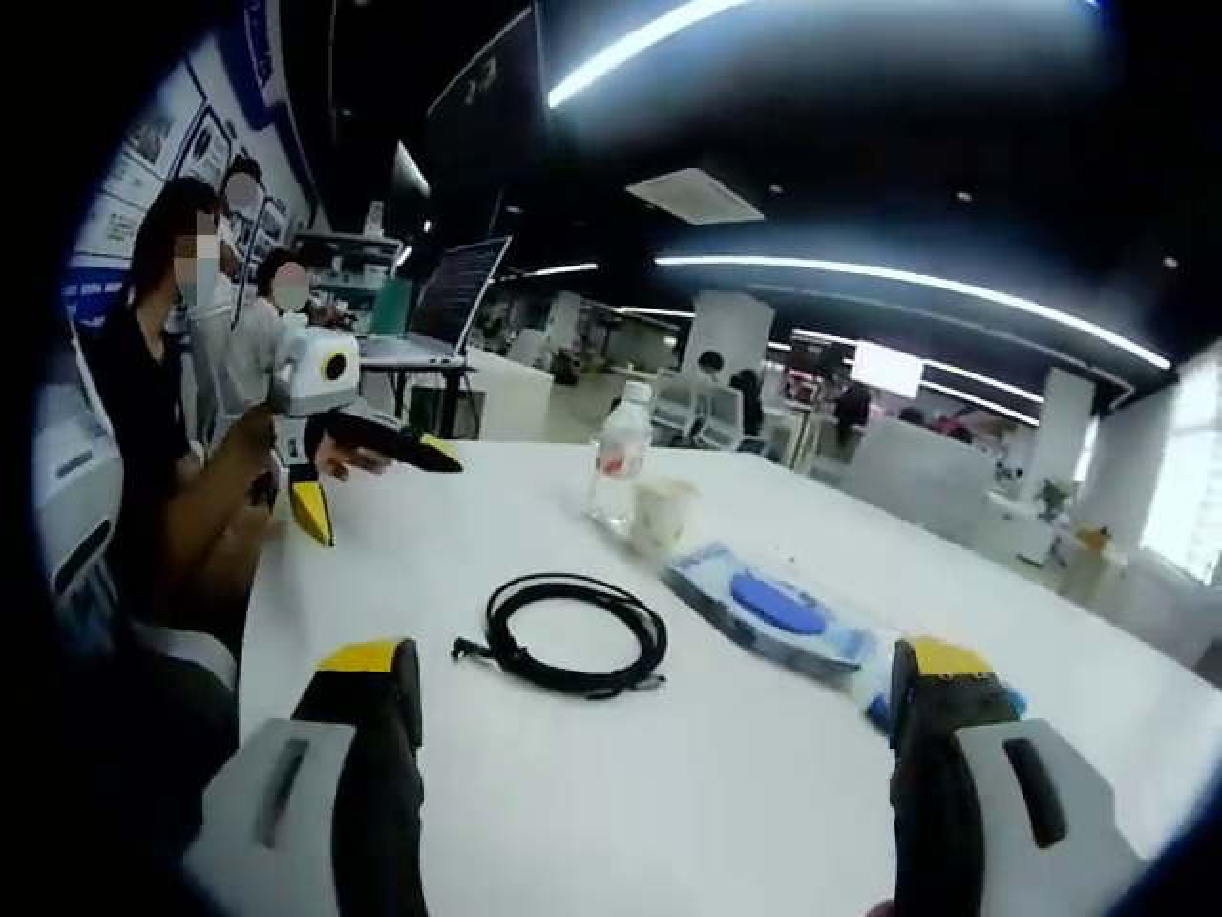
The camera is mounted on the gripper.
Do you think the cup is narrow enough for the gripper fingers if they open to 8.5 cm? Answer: Yes.
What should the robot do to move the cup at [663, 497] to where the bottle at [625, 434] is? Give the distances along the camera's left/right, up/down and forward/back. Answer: Left 4.2 cm, then up 6.9 cm, then forward 6.0 cm.
